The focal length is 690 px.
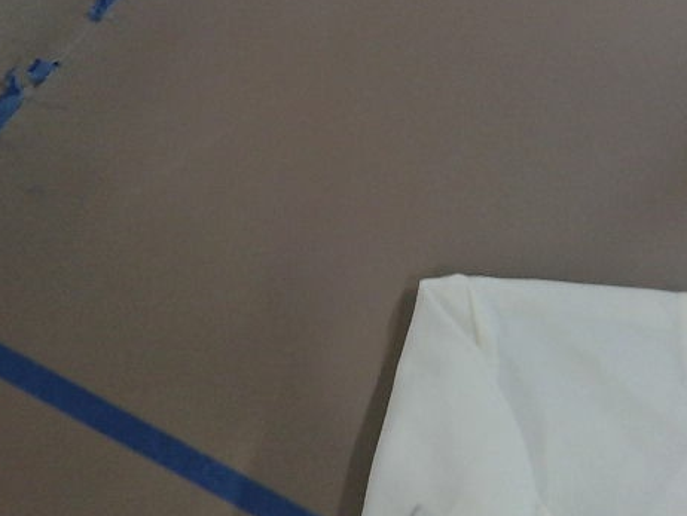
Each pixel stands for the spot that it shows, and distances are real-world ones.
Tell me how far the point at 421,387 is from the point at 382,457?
0.032 meters

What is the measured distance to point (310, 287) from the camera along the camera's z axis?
0.280 metres

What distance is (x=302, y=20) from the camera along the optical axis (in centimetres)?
33.6

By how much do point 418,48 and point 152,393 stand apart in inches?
8.27

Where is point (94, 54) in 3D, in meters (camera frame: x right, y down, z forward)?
(-0.110, -0.090, 0.302)

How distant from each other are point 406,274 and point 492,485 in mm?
89

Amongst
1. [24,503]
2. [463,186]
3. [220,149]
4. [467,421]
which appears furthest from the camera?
[463,186]

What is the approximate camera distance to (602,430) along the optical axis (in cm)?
28.3

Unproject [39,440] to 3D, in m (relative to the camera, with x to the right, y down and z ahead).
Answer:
(-0.104, 0.062, 0.235)

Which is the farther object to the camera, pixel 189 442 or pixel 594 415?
pixel 594 415

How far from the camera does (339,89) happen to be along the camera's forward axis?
324 mm

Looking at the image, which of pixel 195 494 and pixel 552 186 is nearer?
pixel 195 494

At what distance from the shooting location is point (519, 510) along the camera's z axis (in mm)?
254

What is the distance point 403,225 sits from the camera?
30.2cm

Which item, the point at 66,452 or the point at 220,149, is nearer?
the point at 66,452

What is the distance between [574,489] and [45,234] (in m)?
0.227

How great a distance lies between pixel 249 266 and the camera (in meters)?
0.278

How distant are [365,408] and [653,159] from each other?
0.200 meters

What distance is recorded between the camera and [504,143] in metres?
0.333

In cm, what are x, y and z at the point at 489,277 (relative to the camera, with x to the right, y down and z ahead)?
(6.3, 0.8, 29.9)

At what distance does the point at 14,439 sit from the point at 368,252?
15.0 cm

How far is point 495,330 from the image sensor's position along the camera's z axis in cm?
28.9

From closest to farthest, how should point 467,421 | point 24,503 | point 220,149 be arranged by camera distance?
point 24,503, point 467,421, point 220,149
